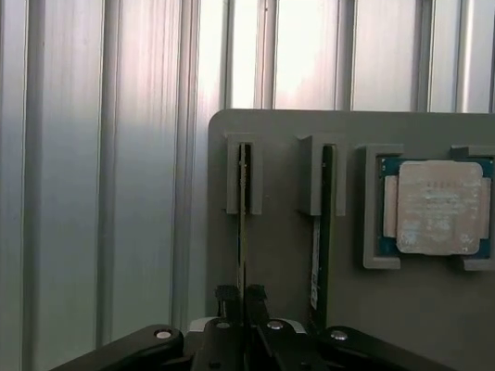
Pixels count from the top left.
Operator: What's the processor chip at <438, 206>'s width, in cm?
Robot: about 3.9 centimeters
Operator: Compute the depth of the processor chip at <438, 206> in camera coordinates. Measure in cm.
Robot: about 16.6 centimeters
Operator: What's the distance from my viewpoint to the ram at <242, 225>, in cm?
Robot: about 16.1 centimeters
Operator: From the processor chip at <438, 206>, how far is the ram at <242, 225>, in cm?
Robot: about 9.1 centimeters
